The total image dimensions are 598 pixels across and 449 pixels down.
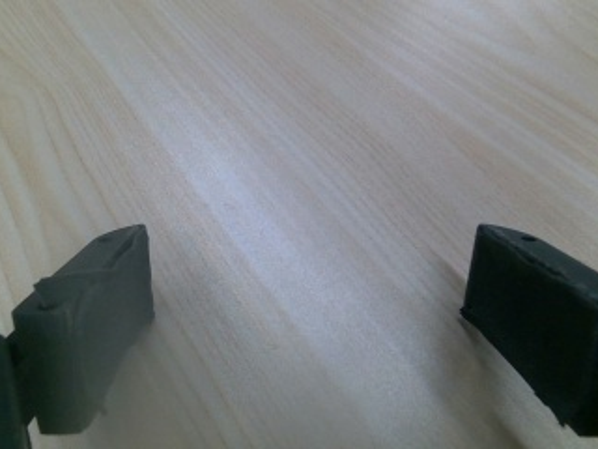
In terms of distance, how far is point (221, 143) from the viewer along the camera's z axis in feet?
0.421

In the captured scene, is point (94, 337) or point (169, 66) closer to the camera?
point (94, 337)

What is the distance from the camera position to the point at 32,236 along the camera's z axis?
0.359 ft

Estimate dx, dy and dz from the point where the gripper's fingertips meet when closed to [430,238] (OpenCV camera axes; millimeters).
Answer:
(35, -3, 3)

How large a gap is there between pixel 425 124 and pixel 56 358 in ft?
0.400

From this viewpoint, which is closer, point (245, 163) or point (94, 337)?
point (94, 337)

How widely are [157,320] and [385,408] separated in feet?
0.192

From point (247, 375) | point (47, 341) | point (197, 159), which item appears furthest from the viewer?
point (197, 159)

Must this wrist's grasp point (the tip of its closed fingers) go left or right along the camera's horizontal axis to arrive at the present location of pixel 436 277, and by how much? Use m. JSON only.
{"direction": "right", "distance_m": 0.035}

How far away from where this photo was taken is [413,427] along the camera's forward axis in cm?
9.3

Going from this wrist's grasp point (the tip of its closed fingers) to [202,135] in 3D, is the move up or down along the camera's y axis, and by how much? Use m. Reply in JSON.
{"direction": "up", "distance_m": 0.035}

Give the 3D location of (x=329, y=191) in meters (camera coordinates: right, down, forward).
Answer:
(0.009, -0.010, 0.122)

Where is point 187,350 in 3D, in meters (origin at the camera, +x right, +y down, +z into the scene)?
(-0.027, 0.031, 0.097)

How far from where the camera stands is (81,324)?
6.1 cm

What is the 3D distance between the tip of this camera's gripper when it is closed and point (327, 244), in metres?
0.007

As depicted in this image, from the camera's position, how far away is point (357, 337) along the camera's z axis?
102 mm

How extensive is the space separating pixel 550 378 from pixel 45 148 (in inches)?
5.60

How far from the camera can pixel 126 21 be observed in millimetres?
155

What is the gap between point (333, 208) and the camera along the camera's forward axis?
11.9cm

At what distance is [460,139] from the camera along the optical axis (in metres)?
0.134

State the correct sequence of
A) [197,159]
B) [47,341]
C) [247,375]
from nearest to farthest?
[47,341], [247,375], [197,159]

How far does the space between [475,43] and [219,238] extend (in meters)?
0.122

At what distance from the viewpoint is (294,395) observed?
0.094m

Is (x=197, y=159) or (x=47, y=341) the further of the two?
(x=197, y=159)

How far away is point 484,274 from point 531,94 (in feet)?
0.306

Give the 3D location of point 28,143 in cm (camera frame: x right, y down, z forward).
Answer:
(-8.7, -2.6, 12.5)
